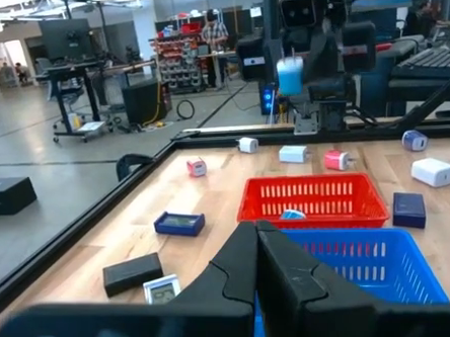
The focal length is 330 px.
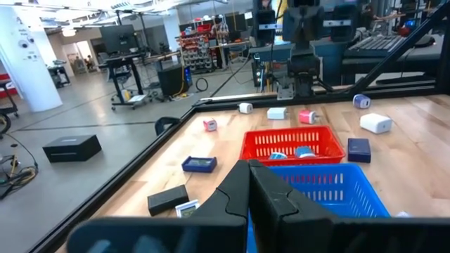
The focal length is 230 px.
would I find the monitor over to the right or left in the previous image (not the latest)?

Left.

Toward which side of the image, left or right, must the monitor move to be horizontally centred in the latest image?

Right.

